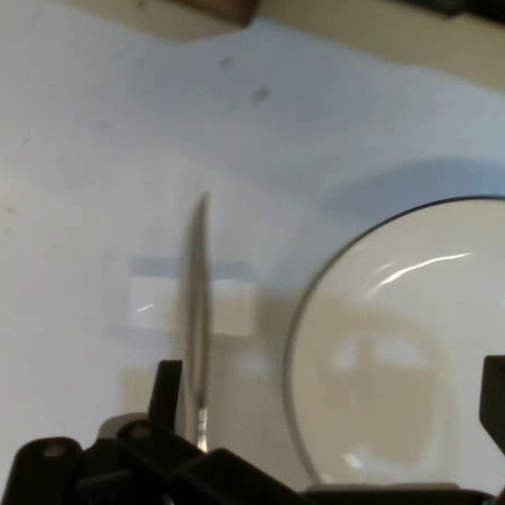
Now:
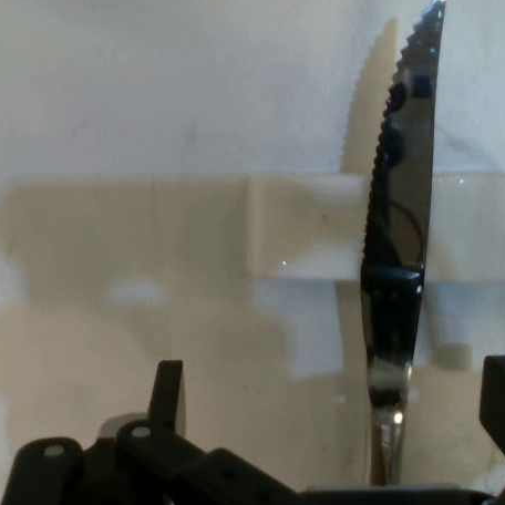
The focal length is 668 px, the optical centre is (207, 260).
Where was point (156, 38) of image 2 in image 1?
[88, 209]
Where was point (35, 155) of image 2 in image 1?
[26, 266]
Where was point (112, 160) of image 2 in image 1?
[63, 270]
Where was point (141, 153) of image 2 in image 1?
[78, 267]
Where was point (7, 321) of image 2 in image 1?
[4, 355]
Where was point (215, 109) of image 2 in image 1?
[116, 246]
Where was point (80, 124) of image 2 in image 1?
[48, 251]
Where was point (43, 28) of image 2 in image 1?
[34, 203]
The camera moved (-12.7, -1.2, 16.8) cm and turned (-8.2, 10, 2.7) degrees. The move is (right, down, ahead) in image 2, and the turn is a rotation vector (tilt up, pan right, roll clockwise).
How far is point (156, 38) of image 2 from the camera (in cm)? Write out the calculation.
Match in image 1: (88, 209)
Lens distortion: small
Without the rotation = (88, 209) rotated by (8.2, -10, -2.7) degrees = (-47, 115)
Shift in x = -47 - 156 = -203 px
Pixels from centre = -47 - 207 = -254 px
Depth = (focal length * move right - pixels from centre * move ahead) / shift = (668 * (-12.7) - (-254) * 16.8) / (-203) = (-8483.6 - (-4267.2)) / (-203) = -4216.4 / (-203) = 20.8 cm
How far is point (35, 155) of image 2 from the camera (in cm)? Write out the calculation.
Match in image 1: (26, 266)
Lens distortion: small
Without the rotation = (26, 266) rotated by (8.2, -10, -2.7) degrees = (-111, 179)
Shift in x = -111 - 35 = -146 px
Pixels from centre = -111 - 207 = -318 px
Depth = (focal length * move right - pixels from centre * move ahead) / shift = (668 * (-12.7) - (-318) * 16.8) / (-146) = (-8483.6 - (-5342.4)) / (-146) = -3141.2 / (-146) = 21.5 cm
